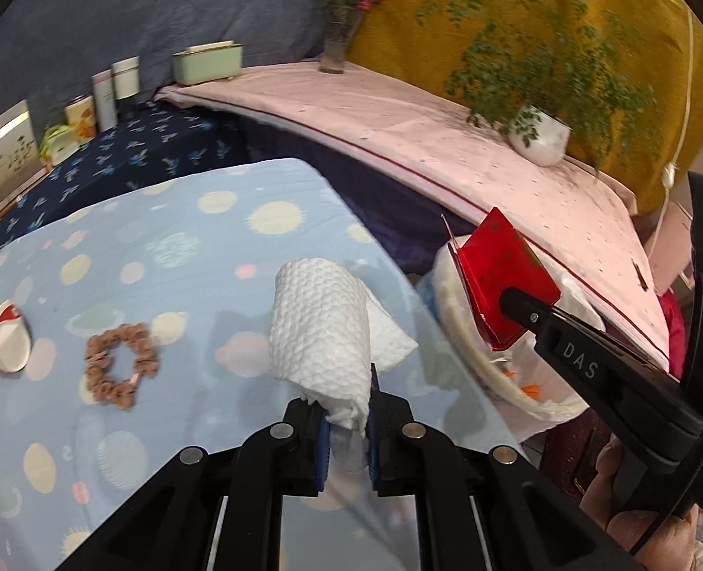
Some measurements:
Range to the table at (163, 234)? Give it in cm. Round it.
29 cm
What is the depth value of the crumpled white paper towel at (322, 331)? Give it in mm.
99 mm
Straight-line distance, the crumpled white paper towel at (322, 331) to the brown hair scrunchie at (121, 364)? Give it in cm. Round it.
20 cm
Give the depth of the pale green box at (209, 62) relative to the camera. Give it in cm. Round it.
59 cm
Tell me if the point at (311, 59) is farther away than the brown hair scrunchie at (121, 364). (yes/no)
yes
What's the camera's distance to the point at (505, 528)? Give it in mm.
42 mm
